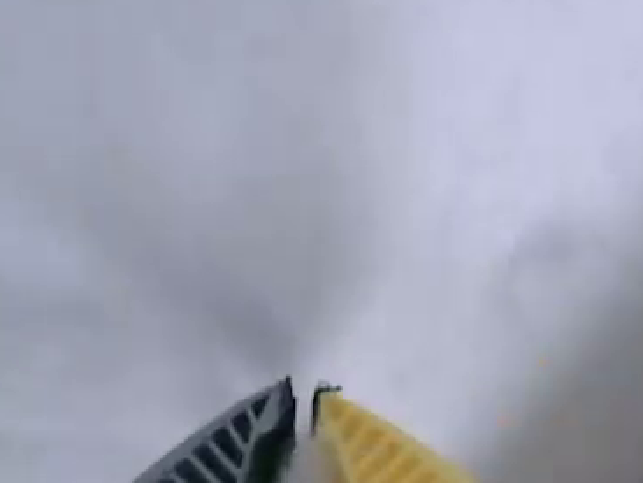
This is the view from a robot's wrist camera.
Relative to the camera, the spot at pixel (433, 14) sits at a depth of 12 centimeters.
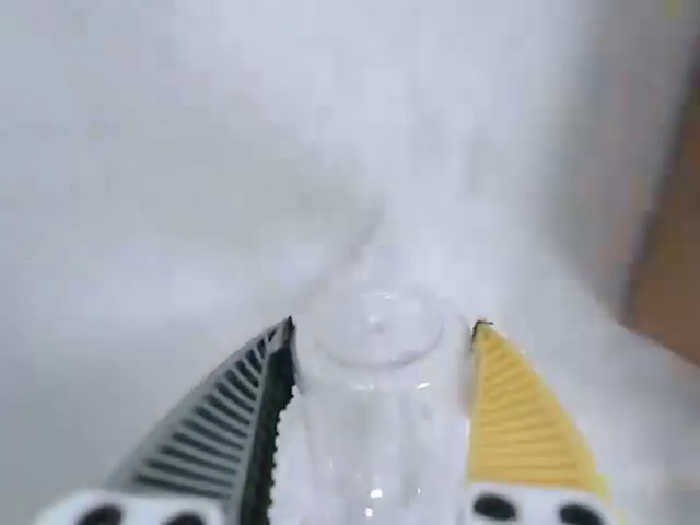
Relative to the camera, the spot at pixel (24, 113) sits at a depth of 16 centimeters.
